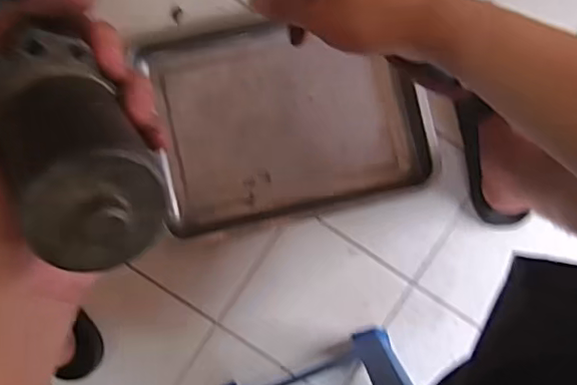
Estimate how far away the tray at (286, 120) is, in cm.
79.8
